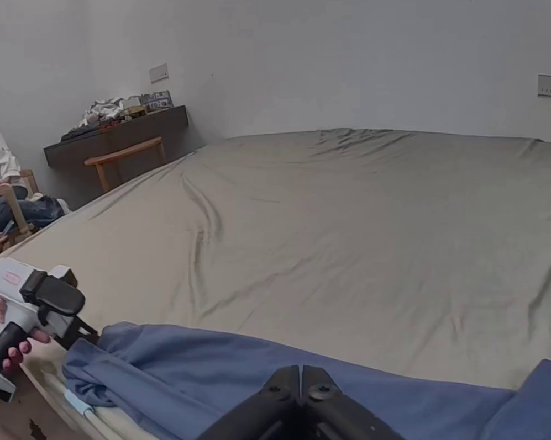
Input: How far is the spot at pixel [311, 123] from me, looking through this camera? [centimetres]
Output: Roughly 156 centimeters
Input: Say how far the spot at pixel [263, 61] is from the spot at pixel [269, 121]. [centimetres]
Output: Roughly 33 centimeters
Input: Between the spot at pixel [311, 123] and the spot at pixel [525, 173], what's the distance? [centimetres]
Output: Roughly 106 centimeters
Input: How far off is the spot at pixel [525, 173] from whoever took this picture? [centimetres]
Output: Roughly 72 centimeters
